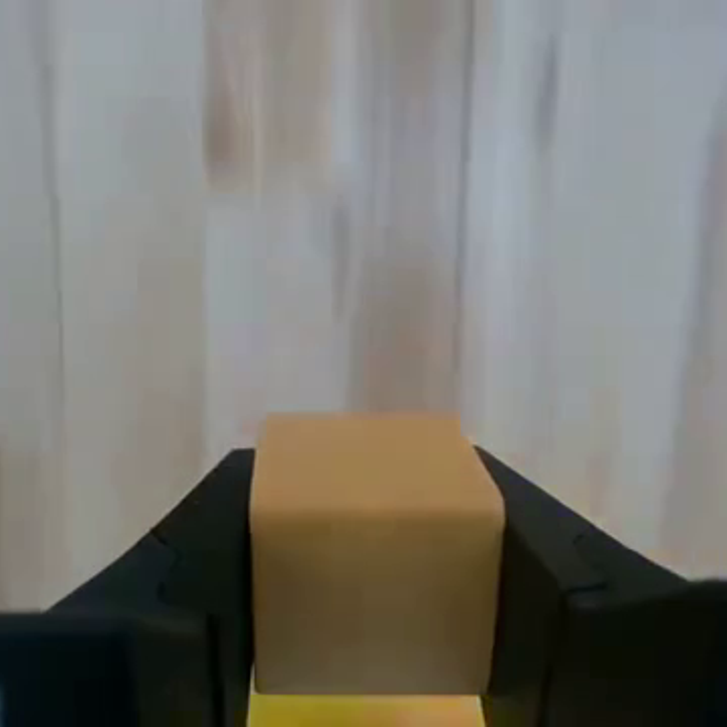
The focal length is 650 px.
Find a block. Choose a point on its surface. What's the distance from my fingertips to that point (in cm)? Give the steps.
Where the fingertips would meet: at (340, 479), depth ≈ 10.9 cm
Block: at (376, 505), depth ≈ 7.5 cm
Ahead = object depth − fingertip depth = 7.5 − 10.9 = -3.4 cm
Right of the fingertips ≈ 0.1 cm
Down from the fingertips ≈ -0.3 cm
Total distance = √(ahead² + right² + down²) = √((-3.4)² + 0.1² + (-0.3)²) = 3.4 cm
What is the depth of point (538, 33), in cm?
19.6
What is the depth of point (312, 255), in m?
0.200
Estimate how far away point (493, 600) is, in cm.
7.6
